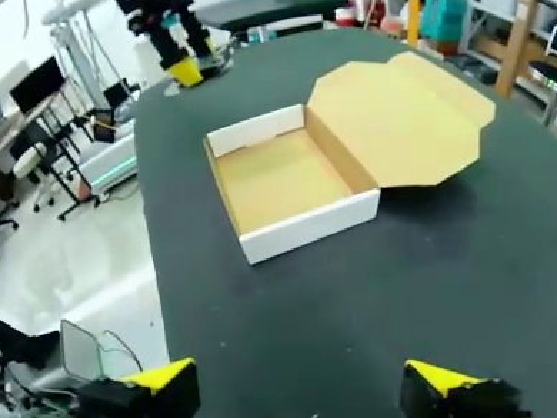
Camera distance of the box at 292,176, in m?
0.370 m or so.

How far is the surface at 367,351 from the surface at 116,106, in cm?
Roughly 214.4 cm in a straight line.

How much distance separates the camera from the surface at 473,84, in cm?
About 50.3 cm.

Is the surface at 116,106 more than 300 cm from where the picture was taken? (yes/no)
no

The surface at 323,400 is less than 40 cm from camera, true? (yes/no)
yes

